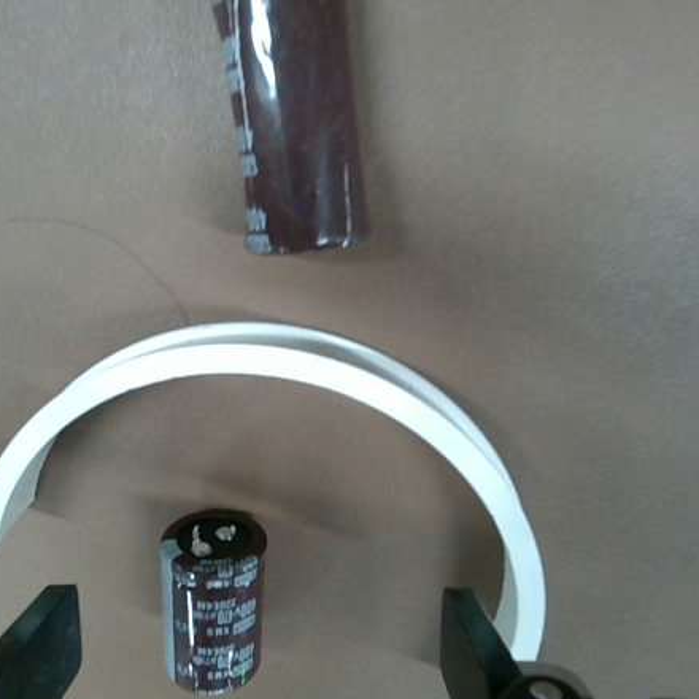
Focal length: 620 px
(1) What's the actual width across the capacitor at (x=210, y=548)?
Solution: about 1.1 inches
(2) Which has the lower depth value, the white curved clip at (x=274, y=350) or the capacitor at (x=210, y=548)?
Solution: the white curved clip
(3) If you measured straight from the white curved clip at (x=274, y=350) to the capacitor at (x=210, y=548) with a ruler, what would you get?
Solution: about 2.5 inches
